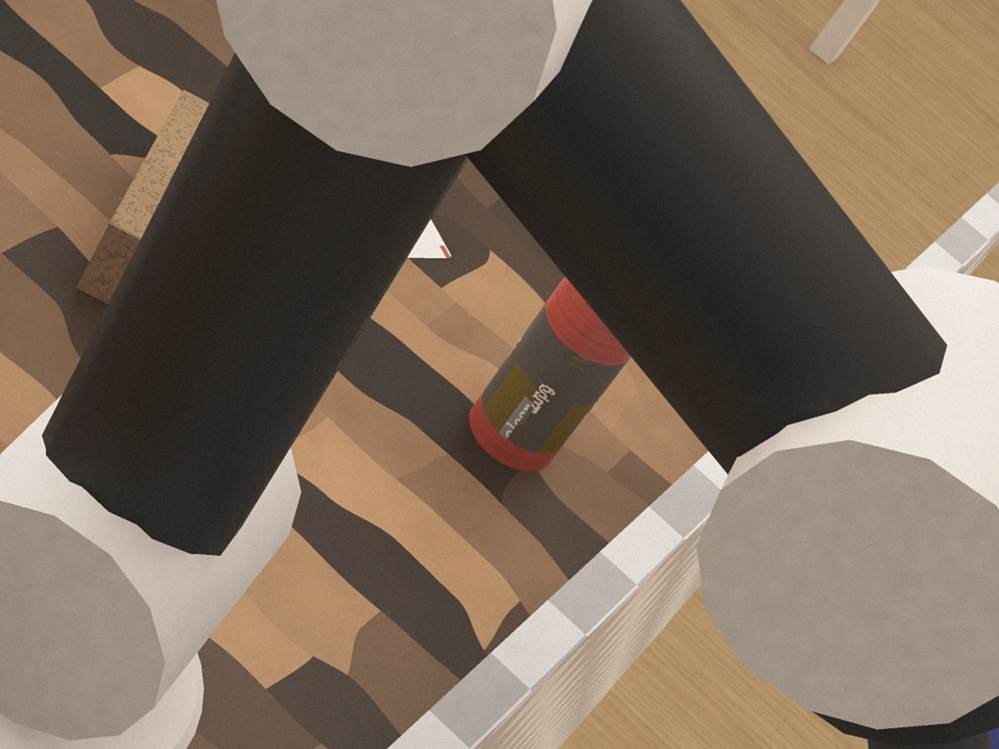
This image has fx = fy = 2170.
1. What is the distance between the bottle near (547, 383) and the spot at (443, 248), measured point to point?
The distance separating the bottle near (547, 383) and the spot at (443, 248) is roughly 0.166 m.
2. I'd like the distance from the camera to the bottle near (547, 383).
The bottle near (547, 383) is at a depth of 1.084 m.
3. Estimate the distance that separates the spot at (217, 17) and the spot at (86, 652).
Taking depth into account, the spot at (217, 17) and the spot at (86, 652) are 0.592 m apart.
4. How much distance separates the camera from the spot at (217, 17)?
From where the picture was taken, the spot at (217, 17) is about 1.270 m away.
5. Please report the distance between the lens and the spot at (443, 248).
Looking through the camera, the spot at (443, 248) is about 1.221 m away.
